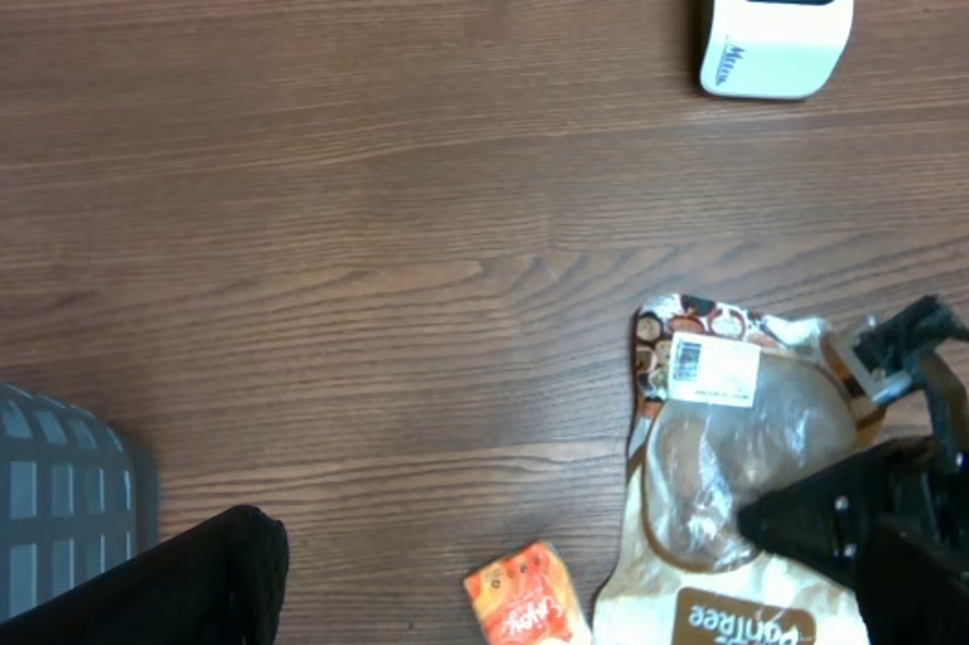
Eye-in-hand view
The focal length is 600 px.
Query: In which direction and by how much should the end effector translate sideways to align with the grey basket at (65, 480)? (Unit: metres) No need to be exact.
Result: Looks like 0.22 m to the left.
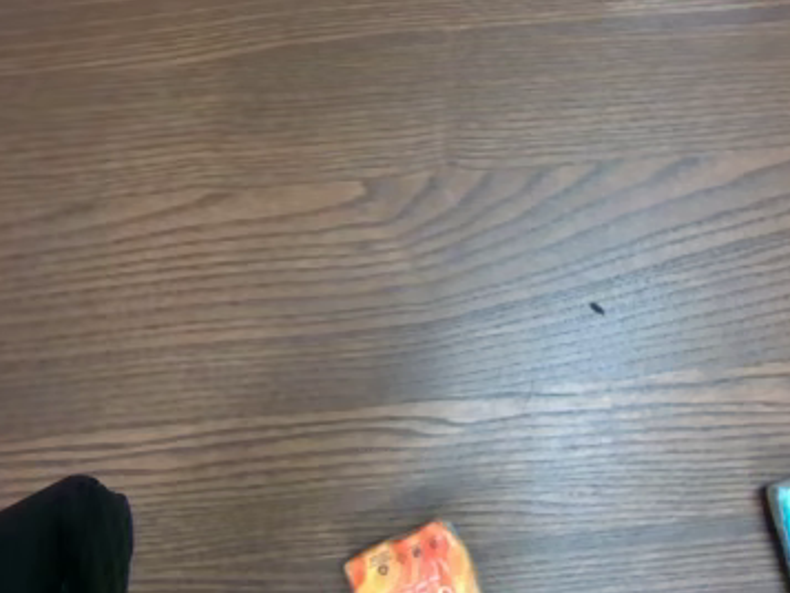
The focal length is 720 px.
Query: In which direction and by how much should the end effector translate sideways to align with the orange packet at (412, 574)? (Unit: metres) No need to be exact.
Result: Looks like 0.02 m to the left.
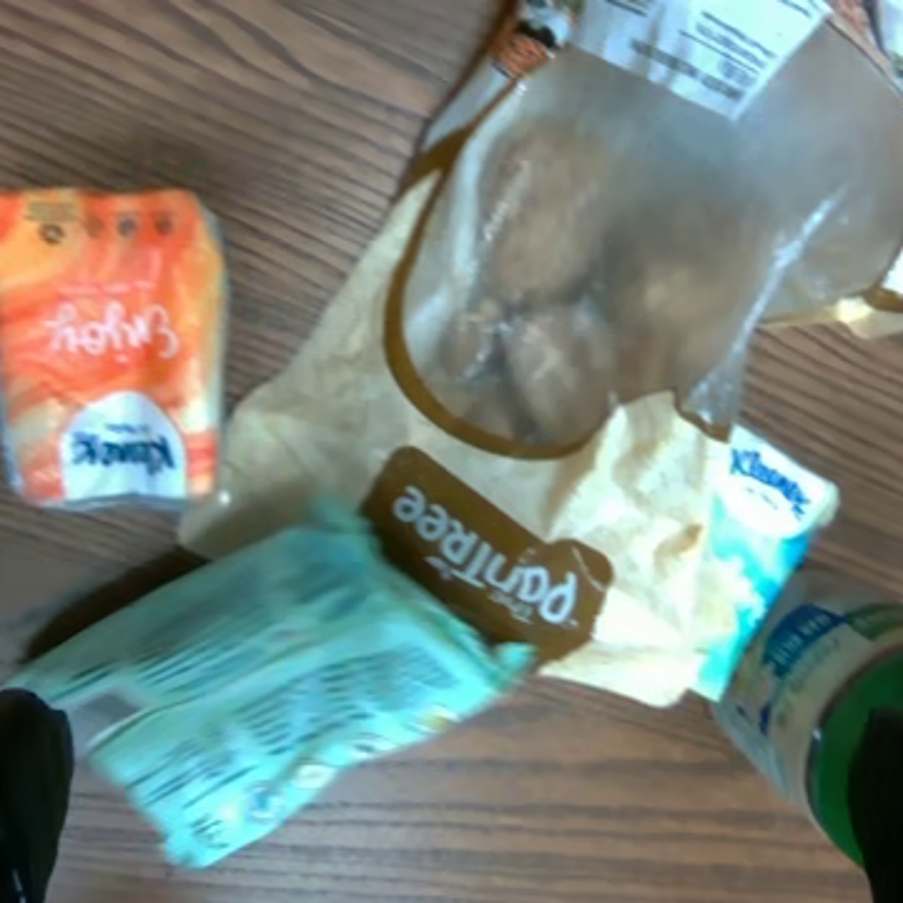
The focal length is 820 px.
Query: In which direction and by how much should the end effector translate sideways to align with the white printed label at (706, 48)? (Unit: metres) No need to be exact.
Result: Looks like 0.06 m to the right.
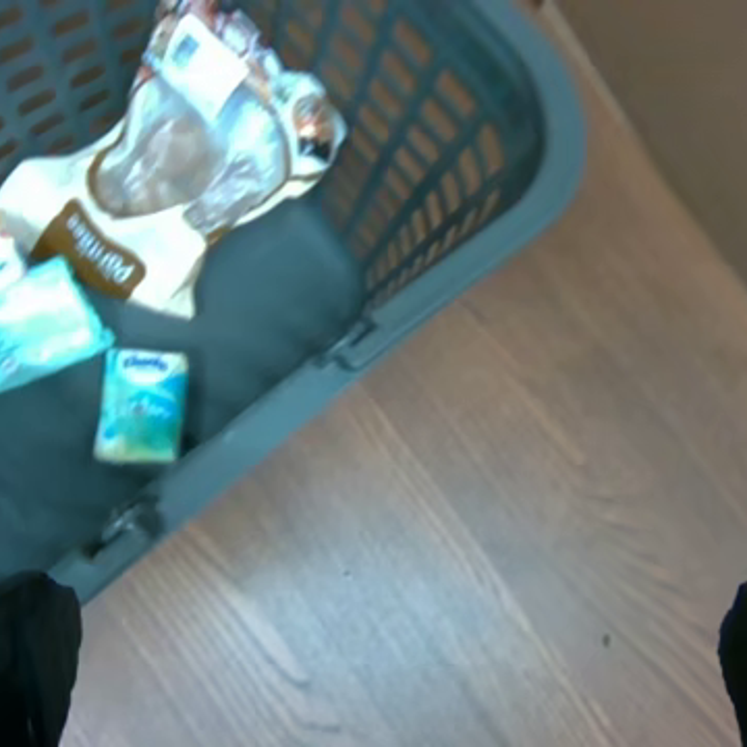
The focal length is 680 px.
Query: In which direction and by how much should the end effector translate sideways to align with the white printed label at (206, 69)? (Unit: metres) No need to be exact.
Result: Looks like 0.11 m to the left.
